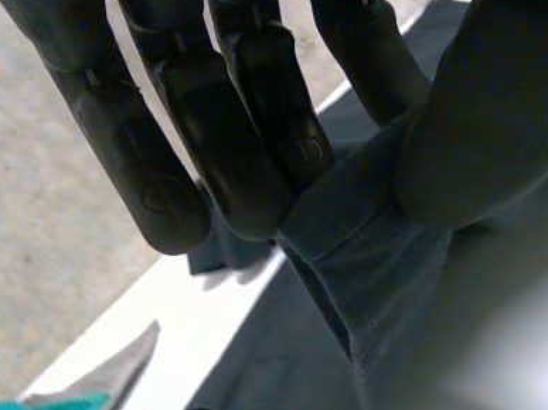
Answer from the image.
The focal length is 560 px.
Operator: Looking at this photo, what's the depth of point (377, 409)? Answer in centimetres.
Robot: That's 22.8 centimetres.
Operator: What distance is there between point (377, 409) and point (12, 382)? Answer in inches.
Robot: Around 20.1 inches.
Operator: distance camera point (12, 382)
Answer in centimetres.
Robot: 60.9 centimetres or so.
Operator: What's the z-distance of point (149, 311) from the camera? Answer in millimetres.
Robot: That's 530 millimetres.
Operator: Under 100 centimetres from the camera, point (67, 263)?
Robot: Yes
